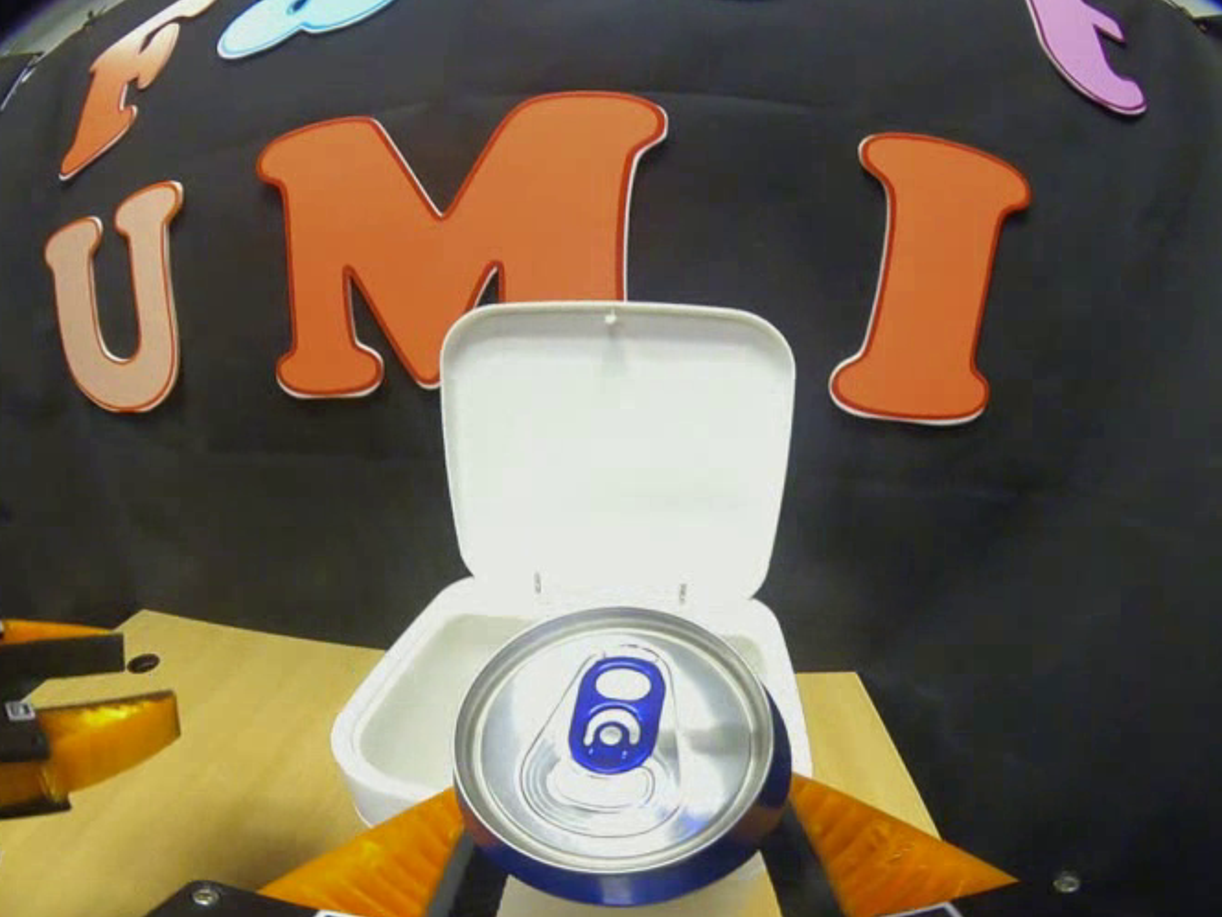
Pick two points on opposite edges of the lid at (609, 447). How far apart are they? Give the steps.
Physical span: about 18.3 cm
Opposite edges: (444, 438), (784, 458)
Apparent span = sqrt((784 - 444)^2 + (458 - 438)^2) = 341 px
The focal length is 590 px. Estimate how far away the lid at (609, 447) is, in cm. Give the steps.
Distance from the camera = focal length * physical span / apparent span = 590 * 18.3 / 341 = 31.7 cm
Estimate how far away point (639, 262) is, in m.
0.408
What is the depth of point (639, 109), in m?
0.335
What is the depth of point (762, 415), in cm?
28.4
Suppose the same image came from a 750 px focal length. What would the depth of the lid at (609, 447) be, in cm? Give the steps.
Distance from the camera = focal length * physical span / apparent span = 750 * 18.3 / 341 = 40.2 cm
